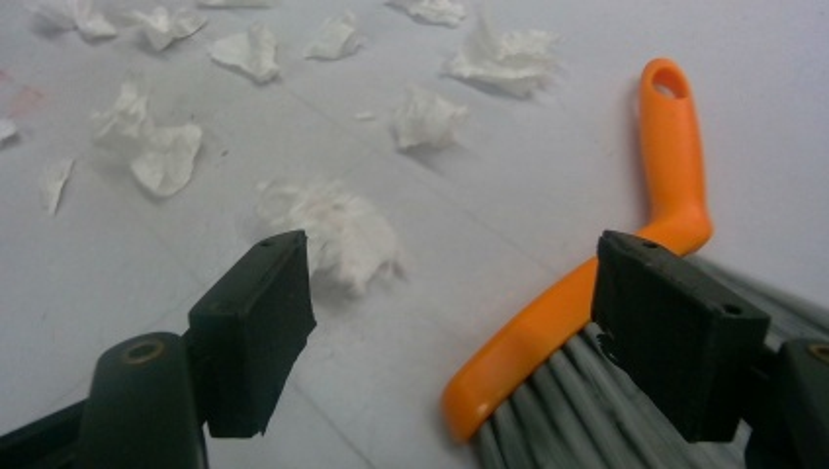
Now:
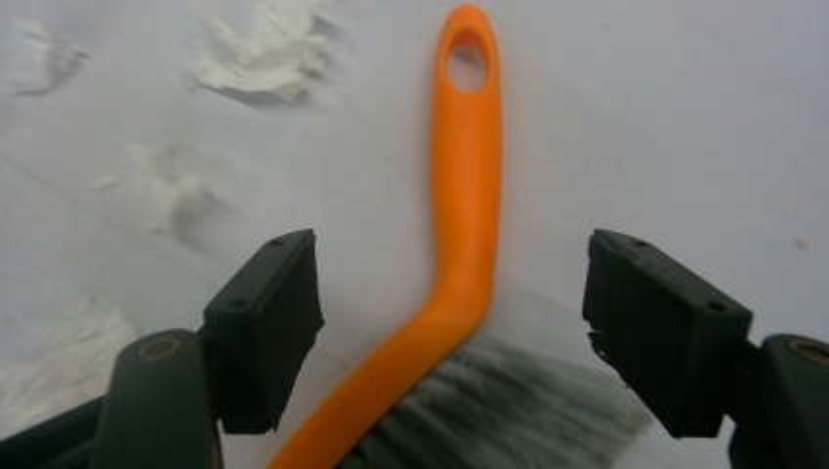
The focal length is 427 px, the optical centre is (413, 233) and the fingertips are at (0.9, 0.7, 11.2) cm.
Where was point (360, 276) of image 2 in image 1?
[573, 211]
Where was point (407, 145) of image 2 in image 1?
[611, 136]
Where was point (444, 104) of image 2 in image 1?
[652, 104]
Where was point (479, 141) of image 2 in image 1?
[683, 128]
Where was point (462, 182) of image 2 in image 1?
[672, 150]
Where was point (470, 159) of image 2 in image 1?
[677, 137]
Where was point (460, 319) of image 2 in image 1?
[693, 230]
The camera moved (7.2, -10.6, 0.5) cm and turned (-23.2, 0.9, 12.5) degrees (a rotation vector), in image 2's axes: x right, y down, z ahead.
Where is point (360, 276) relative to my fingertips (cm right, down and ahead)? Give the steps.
Same point in image 1: (573, 211)
Lens distortion: small
With the camera's turn undone = (573, 211) rotated by (23.2, -0.9, -12.5) degrees = (556, -15)
Disparity in y = -15 - 276 = -291 px
Pixels from centre = -15 - 233 = -248 px
Depth = (focal length * move down - pixels from centre * move ahead) / disparity = (427 * (-10.6) - (-248) * 0.5) / (-291) = (-4526.2 - (-124)) / (-291) = -4402.2 / (-291) = 15.1 cm
Right of the camera = (x - centre x) * depth / focal length = (360 - 413) * 15.1 / 427 = -1.9 cm
Down from the camera = (y - centre y) * depth / focal length = (276 - 233) * 15.1 / 427 = 1.5 cm
Offset = (right, down, depth) - fingertips = (-1.9, 1.5, 15.1) - (0.9, 0.7, 11.2) = (-2.8, 0.8, 3.9) cm
Between the fingers? no
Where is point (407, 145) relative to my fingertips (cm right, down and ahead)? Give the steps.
Same point in image 1: (611, 136)
Lens distortion: small
With the camera's turn undone = (611, 136) rotated by (23.2, -0.9, -12.5) degrees = (594, -128)
Disparity in y = -128 - 145 = -273 px
Pixels from centre = -128 - 233 = -361 px
Depth = (focal length * move down - pixels from centre * move ahead) / disparity = (427 * (-10.6) - (-361) * 0.5) / (-273) = (-4526.2 - (-180.5)) / (-273) = -4345.7 / (-273) = 15.9 cm
Right of the camera = (x - centre x) * depth / focal length = (407 - 413) * 15.9 / 427 = -0.2 cm
Down from the camera = (y - centre y) * depth / focal length = (145 - 233) * 15.9 / 427 = -3.3 cm
Offset = (right, down, depth) - fingertips = (-0.2, -3.3, 15.9) - (0.9, 0.7, 11.2) = (-1.1, -4.0, 4.7) cm
Between the fingers? no
